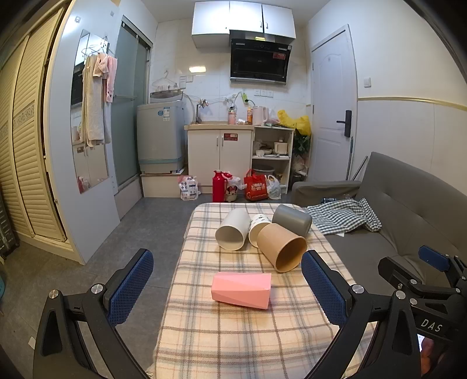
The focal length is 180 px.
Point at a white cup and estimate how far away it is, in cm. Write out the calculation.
Position in the image: (231, 234)
Edges: (221, 222), (246, 235)
Apparent span = sqrt((246 - 221)**2 + (235 - 222)**2) = 28 px
Actual span ~ 6.6 cm
Distance = focal length * actual span / apparent span = 180 * 6.6 / 28 = 42.4 cm
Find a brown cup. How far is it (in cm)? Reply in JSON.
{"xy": [279, 249], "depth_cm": 32.5}
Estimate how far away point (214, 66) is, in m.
1.830
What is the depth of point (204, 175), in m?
2.006
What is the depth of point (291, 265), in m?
0.365
